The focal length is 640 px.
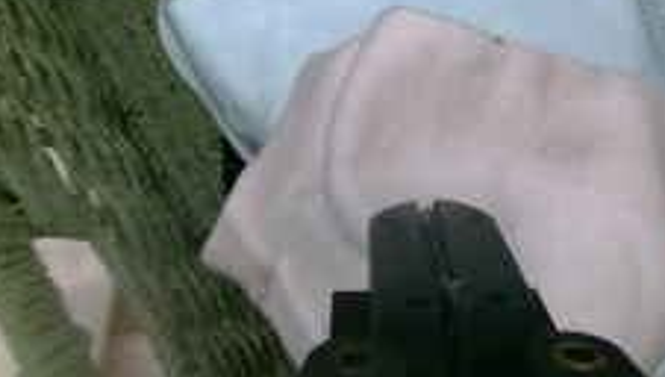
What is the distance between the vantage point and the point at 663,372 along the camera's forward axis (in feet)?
0.614

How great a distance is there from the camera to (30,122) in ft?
0.570

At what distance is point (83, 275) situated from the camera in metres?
0.249

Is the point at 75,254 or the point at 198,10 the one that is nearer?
the point at 198,10

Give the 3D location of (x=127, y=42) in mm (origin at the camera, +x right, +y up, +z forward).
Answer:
(-77, 55, 250)

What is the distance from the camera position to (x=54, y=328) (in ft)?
0.415

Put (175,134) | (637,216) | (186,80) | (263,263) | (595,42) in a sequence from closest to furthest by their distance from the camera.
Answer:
(637,216) < (263,263) < (595,42) < (186,80) < (175,134)

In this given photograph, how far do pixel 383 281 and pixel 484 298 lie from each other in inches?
0.54

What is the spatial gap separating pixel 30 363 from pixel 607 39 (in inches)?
6.54

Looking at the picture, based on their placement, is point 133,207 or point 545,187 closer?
point 545,187

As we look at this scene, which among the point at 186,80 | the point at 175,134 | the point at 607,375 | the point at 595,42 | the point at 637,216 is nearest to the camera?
the point at 607,375

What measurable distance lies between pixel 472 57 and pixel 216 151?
11.7 centimetres

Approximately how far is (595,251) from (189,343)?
4.25 inches

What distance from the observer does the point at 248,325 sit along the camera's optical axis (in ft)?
0.723

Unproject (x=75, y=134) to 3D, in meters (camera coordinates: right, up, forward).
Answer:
(-0.075, 0.016, 0.193)

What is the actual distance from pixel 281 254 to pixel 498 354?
3.42 inches

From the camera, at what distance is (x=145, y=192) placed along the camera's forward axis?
0.212m

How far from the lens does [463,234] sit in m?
0.100

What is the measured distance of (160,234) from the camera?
0.203 meters

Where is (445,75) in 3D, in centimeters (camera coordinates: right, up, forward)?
(2.6, 2.6, 14.7)

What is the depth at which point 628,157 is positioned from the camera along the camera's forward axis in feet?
0.462

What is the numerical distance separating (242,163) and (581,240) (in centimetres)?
12.9

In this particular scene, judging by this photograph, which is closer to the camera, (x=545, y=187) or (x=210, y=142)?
(x=545, y=187)
